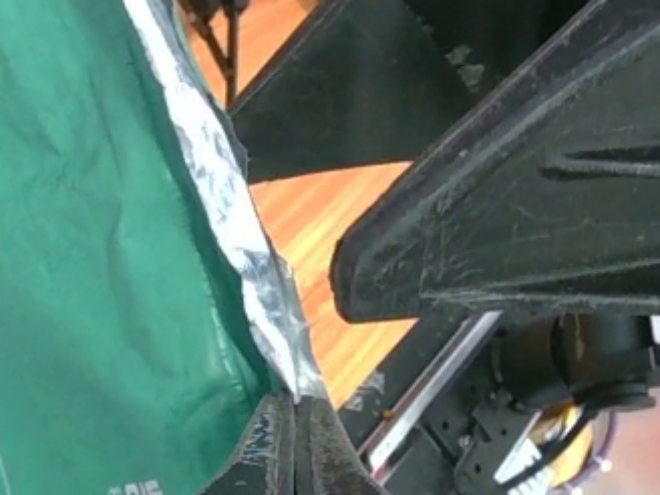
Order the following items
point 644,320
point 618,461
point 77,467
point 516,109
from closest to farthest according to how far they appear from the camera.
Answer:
point 516,109 → point 77,467 → point 644,320 → point 618,461

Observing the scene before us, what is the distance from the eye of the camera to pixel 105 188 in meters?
0.145

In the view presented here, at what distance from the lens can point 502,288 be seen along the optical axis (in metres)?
0.140

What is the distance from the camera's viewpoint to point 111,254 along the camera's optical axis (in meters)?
0.146

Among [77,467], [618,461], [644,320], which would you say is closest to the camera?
[77,467]

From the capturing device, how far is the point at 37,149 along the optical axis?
0.502 feet

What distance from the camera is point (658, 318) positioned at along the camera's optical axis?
0.547 meters

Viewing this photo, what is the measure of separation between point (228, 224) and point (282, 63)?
1.89 inches

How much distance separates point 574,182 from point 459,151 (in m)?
0.020

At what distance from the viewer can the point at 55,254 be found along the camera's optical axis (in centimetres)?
15.5

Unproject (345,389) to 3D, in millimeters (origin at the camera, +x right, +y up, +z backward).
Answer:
(10, -95, -577)

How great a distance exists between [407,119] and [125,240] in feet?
0.234

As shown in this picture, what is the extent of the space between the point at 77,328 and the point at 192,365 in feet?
0.086

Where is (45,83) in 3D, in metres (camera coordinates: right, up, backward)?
(-0.048, 0.028, -0.148)

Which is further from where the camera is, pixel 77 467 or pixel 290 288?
pixel 77 467

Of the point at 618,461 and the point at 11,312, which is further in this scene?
the point at 618,461

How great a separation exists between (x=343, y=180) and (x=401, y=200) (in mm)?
502

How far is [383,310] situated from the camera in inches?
5.21

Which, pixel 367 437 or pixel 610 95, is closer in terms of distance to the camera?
pixel 610 95

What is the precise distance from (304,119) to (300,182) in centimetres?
43.2

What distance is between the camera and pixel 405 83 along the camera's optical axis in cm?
18.3

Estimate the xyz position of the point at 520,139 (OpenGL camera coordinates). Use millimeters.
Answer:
(28, 15, -129)

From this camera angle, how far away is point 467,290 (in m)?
0.138
